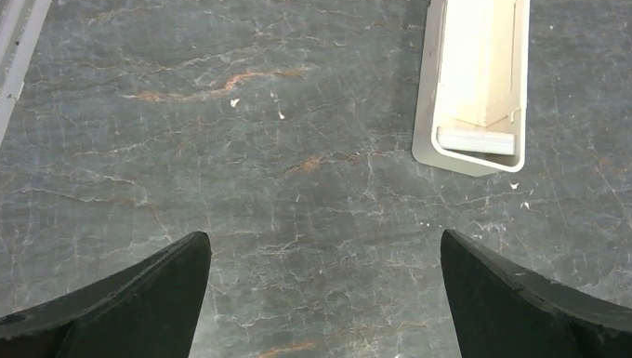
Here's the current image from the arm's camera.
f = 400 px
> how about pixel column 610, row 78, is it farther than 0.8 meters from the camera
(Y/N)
N.
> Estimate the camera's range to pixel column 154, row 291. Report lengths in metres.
0.10
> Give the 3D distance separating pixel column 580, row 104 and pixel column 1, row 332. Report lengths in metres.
0.58
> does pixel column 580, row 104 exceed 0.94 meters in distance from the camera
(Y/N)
N.
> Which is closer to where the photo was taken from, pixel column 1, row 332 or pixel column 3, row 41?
pixel column 1, row 332
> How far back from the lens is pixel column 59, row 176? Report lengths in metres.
0.35
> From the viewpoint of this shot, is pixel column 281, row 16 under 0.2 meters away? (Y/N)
N.
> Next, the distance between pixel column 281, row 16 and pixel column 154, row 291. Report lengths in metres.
0.39
